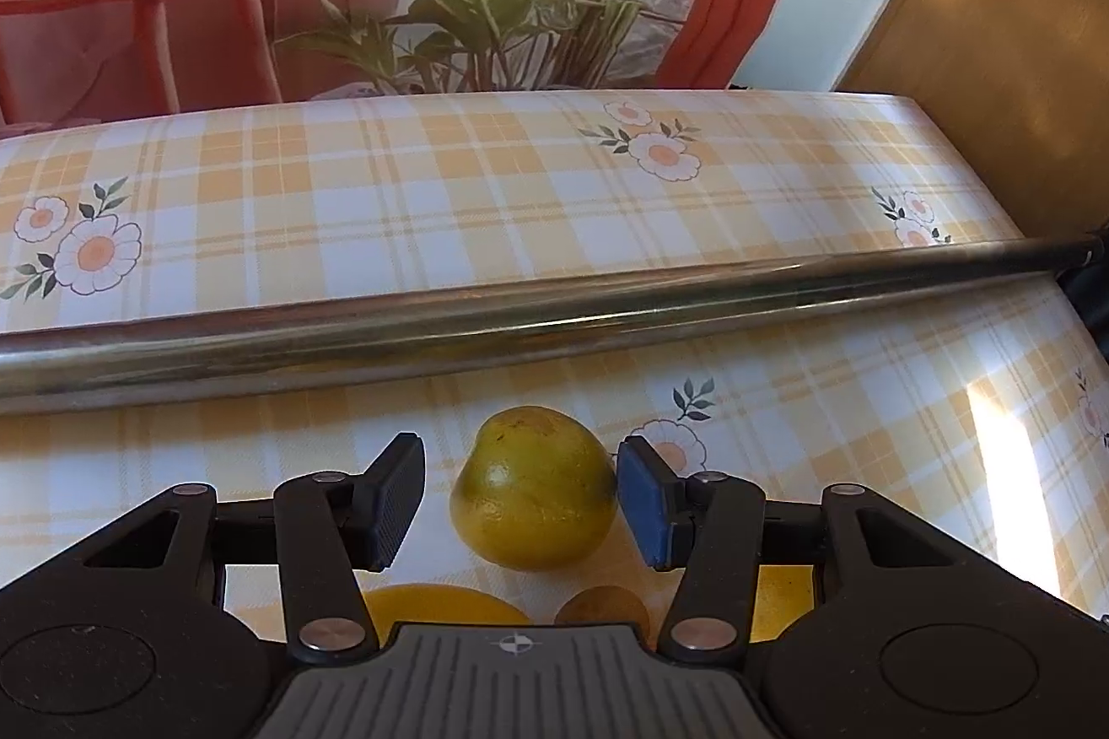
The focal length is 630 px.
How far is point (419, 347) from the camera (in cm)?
19.3
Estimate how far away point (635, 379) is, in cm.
22.8
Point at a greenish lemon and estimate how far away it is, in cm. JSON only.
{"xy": [534, 493], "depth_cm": 15.5}
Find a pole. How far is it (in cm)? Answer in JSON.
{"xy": [444, 333], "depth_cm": 19.6}
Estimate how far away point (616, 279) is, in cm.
21.8
